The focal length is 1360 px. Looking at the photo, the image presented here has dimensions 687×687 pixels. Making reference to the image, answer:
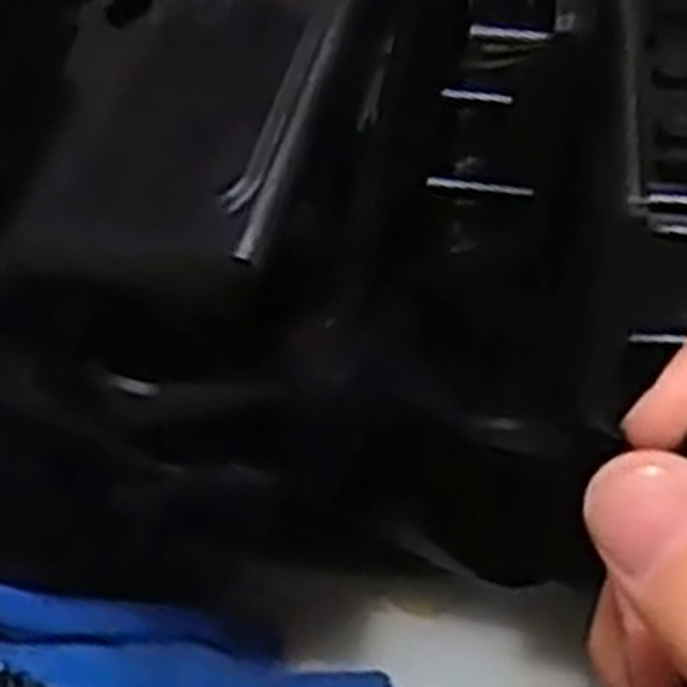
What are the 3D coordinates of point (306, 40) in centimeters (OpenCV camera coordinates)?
(-0.7, -6.0, 26.4)

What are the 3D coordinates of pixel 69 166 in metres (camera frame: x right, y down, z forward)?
(-0.055, -0.036, 0.272)

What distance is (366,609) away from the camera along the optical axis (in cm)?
40.5

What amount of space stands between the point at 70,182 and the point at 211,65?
0.036m

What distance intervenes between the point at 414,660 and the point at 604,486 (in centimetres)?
21.7

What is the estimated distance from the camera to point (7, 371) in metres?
0.272

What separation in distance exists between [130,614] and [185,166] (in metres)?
0.173

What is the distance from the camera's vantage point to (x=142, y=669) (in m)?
0.386

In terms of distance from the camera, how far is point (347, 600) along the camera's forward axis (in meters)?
0.407

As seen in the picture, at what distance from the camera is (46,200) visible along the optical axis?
271 millimetres

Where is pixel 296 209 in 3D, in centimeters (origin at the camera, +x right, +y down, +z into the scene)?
(-0.9, -2.5, 24.8)

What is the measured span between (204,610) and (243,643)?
1.4 centimetres

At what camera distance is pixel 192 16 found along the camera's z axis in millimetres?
280

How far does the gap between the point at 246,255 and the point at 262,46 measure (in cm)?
4.8

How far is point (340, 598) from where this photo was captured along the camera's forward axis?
40.7 cm

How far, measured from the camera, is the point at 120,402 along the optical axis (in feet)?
0.868

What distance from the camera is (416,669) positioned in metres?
0.390
